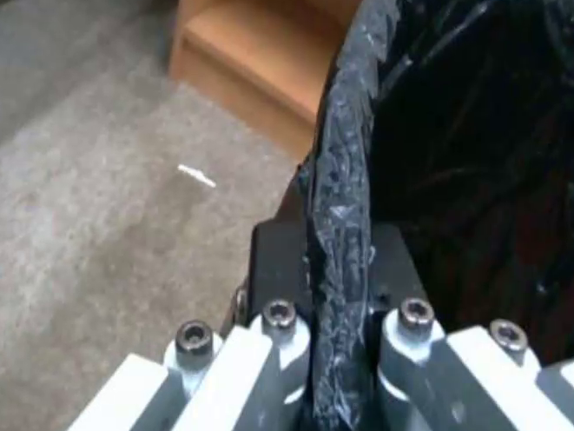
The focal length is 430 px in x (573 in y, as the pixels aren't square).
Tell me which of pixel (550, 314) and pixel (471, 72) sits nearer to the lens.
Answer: Pixel (471, 72)
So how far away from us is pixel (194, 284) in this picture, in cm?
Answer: Roughly 44.5 cm
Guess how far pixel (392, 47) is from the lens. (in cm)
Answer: Roughly 14.7 cm
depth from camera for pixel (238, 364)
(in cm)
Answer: Roughly 8.0 cm
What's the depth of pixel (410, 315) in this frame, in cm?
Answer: Roughly 9.0 cm
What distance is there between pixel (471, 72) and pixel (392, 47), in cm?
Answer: Roughly 5.9 cm
